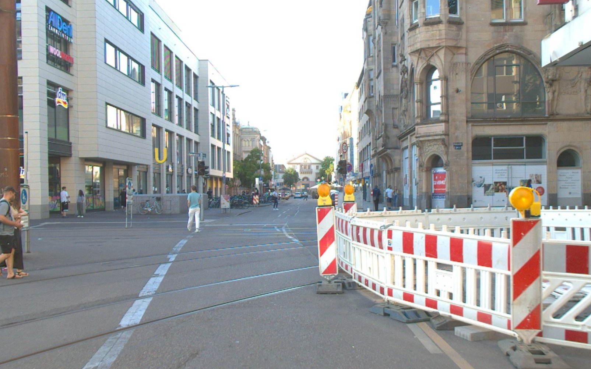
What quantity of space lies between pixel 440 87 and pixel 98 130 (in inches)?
904

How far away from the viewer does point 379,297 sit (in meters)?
8.42

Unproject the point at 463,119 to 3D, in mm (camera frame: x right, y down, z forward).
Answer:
(9788, -3596, 34509)

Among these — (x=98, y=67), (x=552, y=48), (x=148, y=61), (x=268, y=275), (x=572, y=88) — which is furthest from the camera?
(x=148, y=61)

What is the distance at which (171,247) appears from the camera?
1602 cm

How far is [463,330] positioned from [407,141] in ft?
124

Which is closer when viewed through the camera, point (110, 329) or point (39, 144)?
point (110, 329)

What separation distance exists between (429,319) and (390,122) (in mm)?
40339

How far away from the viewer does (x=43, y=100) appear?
35809 millimetres

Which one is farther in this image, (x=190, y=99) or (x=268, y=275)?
(x=190, y=99)

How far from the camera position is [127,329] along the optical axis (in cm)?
651

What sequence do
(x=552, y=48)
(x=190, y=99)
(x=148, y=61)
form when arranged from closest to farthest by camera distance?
1. (x=552, y=48)
2. (x=148, y=61)
3. (x=190, y=99)

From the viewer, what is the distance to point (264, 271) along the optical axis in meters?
11.2

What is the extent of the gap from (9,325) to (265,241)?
10722 mm

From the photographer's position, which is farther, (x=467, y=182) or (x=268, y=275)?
(x=467, y=182)

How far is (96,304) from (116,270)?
337cm

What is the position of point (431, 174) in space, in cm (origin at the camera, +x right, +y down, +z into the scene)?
(834, -58, 3635)

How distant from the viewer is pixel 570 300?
25.4ft

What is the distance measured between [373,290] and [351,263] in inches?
54.9

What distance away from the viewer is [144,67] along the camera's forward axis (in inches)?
2061

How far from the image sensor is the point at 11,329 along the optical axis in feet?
22.2

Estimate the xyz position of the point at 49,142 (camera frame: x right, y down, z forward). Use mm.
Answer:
(-14998, -2427, 36514)

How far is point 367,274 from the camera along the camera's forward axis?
8862 mm
